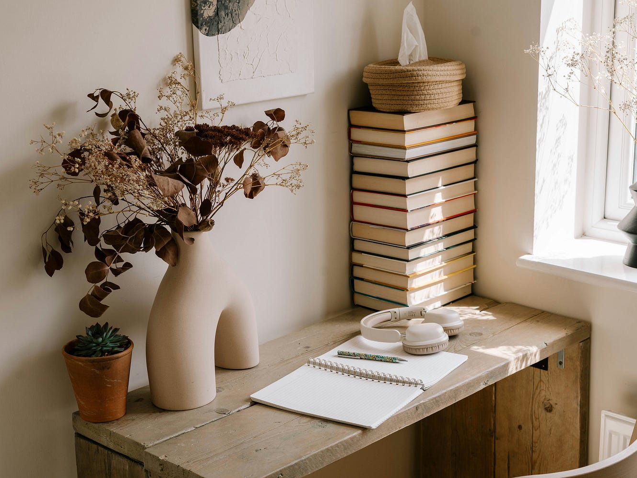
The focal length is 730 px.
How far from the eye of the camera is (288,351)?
1613 millimetres

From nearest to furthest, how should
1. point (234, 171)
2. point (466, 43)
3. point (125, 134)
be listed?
1. point (125, 134)
2. point (234, 171)
3. point (466, 43)

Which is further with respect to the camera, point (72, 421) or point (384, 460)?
point (384, 460)

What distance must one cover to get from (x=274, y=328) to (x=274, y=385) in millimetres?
294

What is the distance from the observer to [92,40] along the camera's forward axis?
4.27 feet

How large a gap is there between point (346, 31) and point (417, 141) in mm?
313

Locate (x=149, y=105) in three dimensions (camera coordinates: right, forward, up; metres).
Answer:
(-0.32, 1.40, 0.26)

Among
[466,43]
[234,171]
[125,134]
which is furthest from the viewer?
[466,43]

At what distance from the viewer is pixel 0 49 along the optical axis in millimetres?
1195

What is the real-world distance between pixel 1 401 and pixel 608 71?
4.76 ft

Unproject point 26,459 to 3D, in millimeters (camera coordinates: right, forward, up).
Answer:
(-532, 1339, -402)

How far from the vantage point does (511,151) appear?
70.8 inches

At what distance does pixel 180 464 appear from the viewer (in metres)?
1.17

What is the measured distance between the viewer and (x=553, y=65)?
5.69 feet

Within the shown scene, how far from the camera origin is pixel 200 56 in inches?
56.7

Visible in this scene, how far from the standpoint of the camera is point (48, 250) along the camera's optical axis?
4.30ft

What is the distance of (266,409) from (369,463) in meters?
0.79

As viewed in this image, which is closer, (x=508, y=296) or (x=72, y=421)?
(x=72, y=421)

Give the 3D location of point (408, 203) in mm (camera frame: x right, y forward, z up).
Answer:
(211, 1709, 82)

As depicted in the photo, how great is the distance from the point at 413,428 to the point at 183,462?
3.76ft

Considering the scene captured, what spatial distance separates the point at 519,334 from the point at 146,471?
886 mm

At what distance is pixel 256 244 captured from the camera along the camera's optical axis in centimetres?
164
